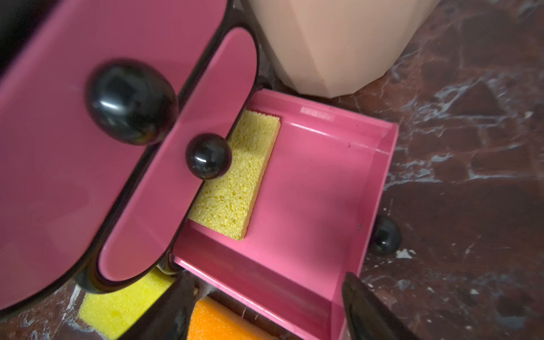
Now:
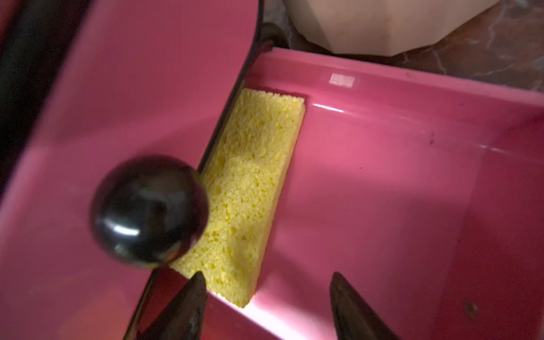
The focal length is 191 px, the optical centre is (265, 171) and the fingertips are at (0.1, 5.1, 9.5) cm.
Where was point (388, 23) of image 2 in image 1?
[323, 81]
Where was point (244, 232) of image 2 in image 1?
[240, 194]
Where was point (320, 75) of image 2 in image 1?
[288, 106]
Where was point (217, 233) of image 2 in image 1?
[222, 196]
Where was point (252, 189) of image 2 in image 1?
[246, 169]
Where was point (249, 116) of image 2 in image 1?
[246, 126]
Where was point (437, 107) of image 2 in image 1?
[347, 126]
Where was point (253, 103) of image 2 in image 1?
[249, 119]
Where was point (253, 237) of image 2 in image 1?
[246, 197]
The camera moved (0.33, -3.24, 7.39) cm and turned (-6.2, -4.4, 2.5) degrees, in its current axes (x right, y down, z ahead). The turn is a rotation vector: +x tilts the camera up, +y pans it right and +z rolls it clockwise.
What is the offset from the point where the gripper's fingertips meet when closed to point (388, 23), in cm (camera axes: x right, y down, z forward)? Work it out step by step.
Same point in image 1: (323, 81)
Lens distortion: small
With the camera's turn undone = (323, 81) rotated by (6.2, 4.4, -2.5) degrees = (339, 48)
Parallax in x = 339 - 388 = -49 px
Pixels from centre = 339 - 265 = 74 px
Depth = (focal length · move right - pixels from centre · move ahead) / parallax = (191 · 0.33 - 74 · 7.39) / (-49) = (63.03 - 546.86) / (-49) = -483.83 / (-49) = 9.9 cm
Right of the camera ≈ 6.3 cm
Down from the camera ≈ -7.1 cm
From the fingertips = (right, down, depth) - fingertips = (6.3, -7.1, 9.9) - (0.1, 5.1, 9.5) = (6.2, -12.2, 0.4) cm
If I closed now, would that point be between the fingertips? no
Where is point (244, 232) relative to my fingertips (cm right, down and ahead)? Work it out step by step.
Same point in image 1: (240, 194)
Lens distortion: small
With the camera's turn undone = (240, 194) rotated by (6.2, 4.4, -2.5) degrees = (255, 174)
Parallax in y = 174 - 232 = -58 px
Pixels from centre = 174 - 171 = 3 px
Depth = (focal length · move down - pixels from centre · move ahead) / parallax = (191 · (-3.24) - 3 · 7.39) / (-58) = (-618.84 - 22.17) / (-58) = -641.01 / (-58) = 11.1 cm
Right of the camera ≈ -1.2 cm
Down from the camera ≈ 3.3 cm
From the fingertips = (right, down, depth) - fingertips = (-1.2, 3.3, 11.1) - (0.1, 5.1, 9.5) = (-1.3, -1.8, 1.6) cm
If I closed now, would that point be between the fingertips? no
